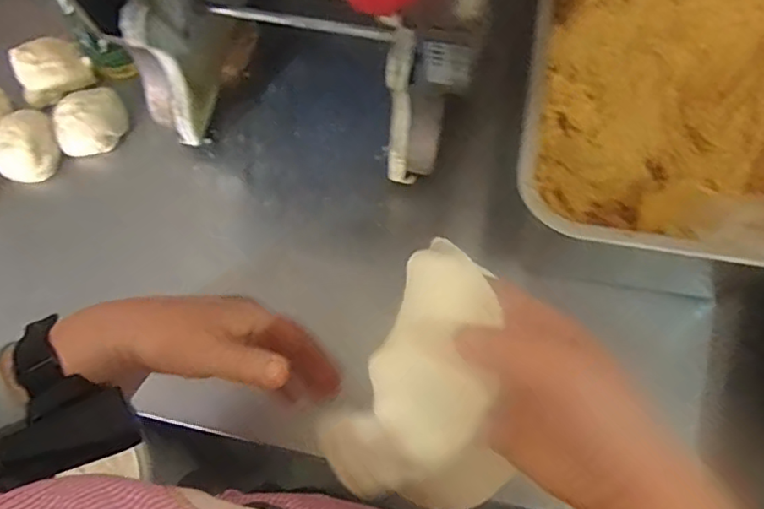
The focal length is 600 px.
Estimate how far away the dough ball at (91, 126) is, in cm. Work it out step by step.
Edges: (52, 120), (130, 120)
Real span ~ 8.3 cm
Apparent span = 130 - 52 = 78 px
Depth = focal length * real span / apparent span = 600 * 8.3 / 78 = 63.8 cm
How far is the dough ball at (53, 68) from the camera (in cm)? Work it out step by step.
Edges: (23, 93), (90, 62)
Real span ~ 7.9 cm
Apparent span = sqrt((90 - 23)**2 + (93 - 62)**2) = 74 px
Depth = focal length * real span / apparent span = 600 * 7.9 / 74 = 64.1 cm
